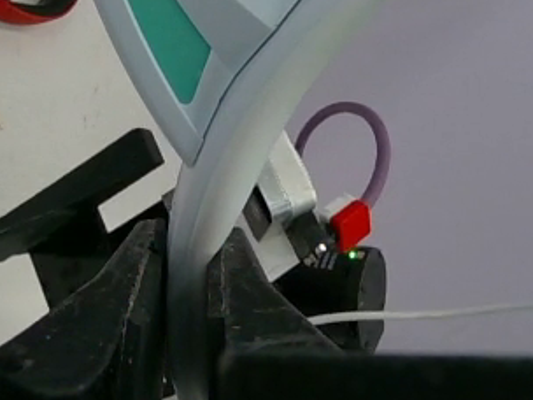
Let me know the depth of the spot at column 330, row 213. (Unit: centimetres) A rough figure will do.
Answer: 31
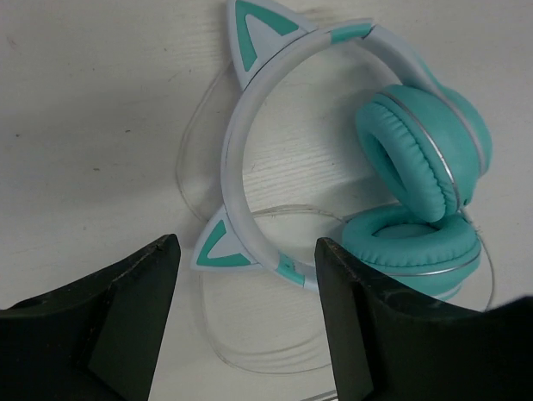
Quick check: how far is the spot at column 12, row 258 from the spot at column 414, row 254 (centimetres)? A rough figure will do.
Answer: 27
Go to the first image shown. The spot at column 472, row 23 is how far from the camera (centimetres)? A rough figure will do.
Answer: 78
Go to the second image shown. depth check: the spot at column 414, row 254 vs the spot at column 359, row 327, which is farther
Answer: spot at column 414, row 254
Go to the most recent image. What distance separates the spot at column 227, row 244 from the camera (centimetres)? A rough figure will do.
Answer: 23
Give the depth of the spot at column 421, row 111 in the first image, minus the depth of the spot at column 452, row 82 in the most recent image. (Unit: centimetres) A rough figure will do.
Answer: 56
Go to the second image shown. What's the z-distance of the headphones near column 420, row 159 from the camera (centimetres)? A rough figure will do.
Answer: 19
